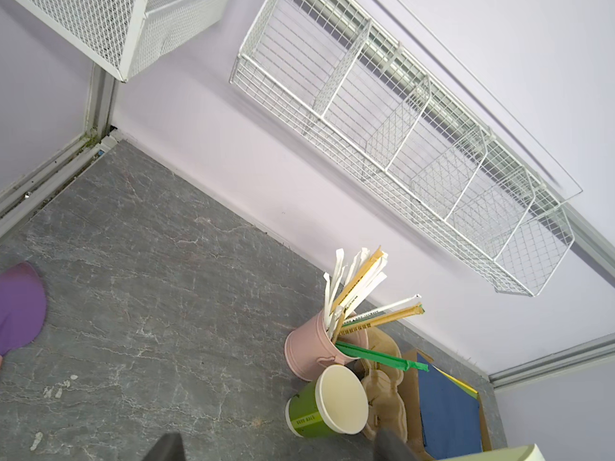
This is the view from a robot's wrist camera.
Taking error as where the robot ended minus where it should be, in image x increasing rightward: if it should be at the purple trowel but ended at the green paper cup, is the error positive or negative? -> positive
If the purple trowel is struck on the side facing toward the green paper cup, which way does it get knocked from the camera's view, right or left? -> left
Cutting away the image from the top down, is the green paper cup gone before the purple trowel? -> no
